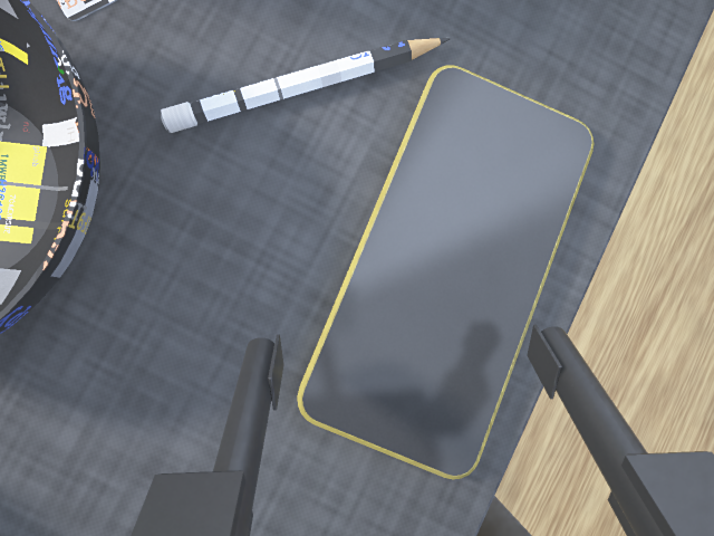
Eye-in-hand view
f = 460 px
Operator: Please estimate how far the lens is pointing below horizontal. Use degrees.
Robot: ~83 deg
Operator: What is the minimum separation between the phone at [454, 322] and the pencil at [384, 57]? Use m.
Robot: ~0.009 meters
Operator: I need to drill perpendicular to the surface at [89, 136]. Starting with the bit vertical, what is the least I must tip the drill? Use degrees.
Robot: ~85 deg
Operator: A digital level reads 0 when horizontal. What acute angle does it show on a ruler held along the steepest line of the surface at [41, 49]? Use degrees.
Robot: ~58 deg
